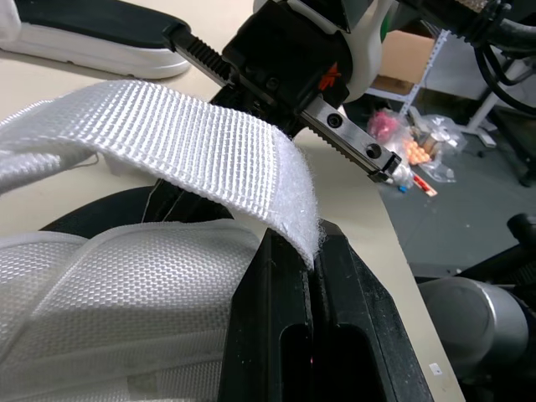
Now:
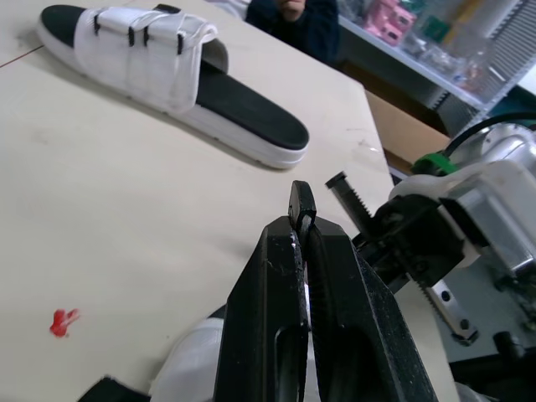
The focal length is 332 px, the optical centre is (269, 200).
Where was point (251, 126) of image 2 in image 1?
[106, 33]
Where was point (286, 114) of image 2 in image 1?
[164, 17]
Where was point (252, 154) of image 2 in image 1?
[120, 69]
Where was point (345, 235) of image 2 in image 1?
on the gripper
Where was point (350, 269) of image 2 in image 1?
on the gripper
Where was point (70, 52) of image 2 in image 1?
out of view
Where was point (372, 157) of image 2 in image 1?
hidden
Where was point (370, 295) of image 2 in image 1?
on the gripper
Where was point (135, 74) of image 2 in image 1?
out of view
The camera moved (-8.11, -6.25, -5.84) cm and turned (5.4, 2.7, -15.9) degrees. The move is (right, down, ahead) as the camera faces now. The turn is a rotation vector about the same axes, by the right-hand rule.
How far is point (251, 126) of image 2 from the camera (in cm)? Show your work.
Same point in image 1: (106, 33)
Lens distortion: small
With the camera's turn undone = (106, 33) rotated by (-5.4, -2.7, 15.9) degrees = (142, 29)
Shift in x = 142 - 251 = -109 px
Pixels from centre = 142 - 269 = -127 px
Depth = (focal length * move right - pixels from centre * move ahead) / shift = (332 * (-8.11) - (-127) * (-5.84)) / (-109) = (-2692.52 - 741.68) / (-109) = -3434.2 / (-109) = 31.5 cm
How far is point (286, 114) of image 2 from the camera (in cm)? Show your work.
Same point in image 1: (164, 17)
Lens distortion: small
With the camera's turn undone = (164, 17) rotated by (-5.4, -2.7, 15.9) degrees = (201, 31)
Shift in x = 201 - 286 = -85 px
Pixels from centre = 201 - 269 = -68 px
Depth = (focal length * move right - pixels from centre * move ahead) / shift = (332 * (-8.11) - (-68) * (-5.84)) / (-85) = (-2692.52 - 397.12) / (-85) = -3089.64 / (-85) = 36.3 cm
